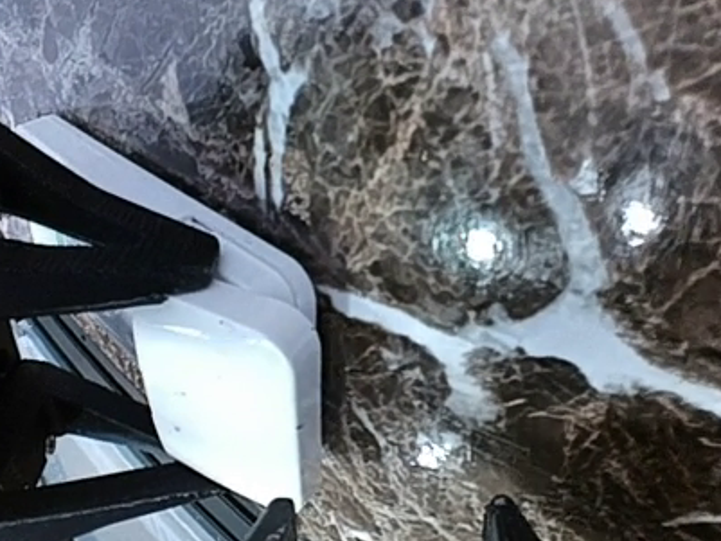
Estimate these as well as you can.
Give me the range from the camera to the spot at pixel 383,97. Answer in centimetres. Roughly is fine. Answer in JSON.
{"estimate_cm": 9}

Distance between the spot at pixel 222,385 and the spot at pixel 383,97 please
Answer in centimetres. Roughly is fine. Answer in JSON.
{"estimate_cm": 6}

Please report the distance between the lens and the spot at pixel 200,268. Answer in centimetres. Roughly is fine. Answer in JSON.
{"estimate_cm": 11}

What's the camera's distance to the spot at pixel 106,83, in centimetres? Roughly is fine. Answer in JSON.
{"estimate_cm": 16}

